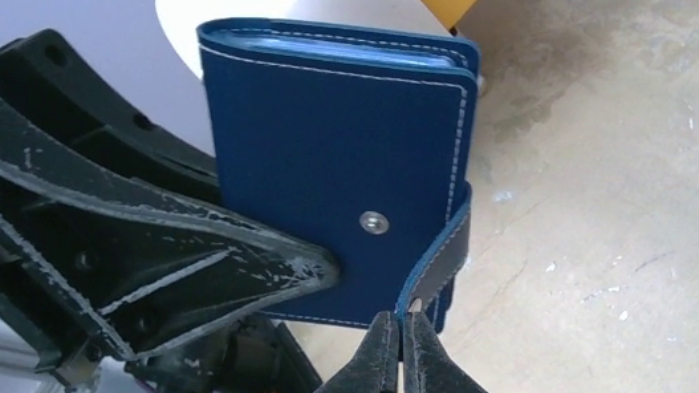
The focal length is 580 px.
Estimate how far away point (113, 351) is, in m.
0.198
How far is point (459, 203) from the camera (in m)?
0.171
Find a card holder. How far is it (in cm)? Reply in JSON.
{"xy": [340, 100], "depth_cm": 15.2}
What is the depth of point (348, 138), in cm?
16.0
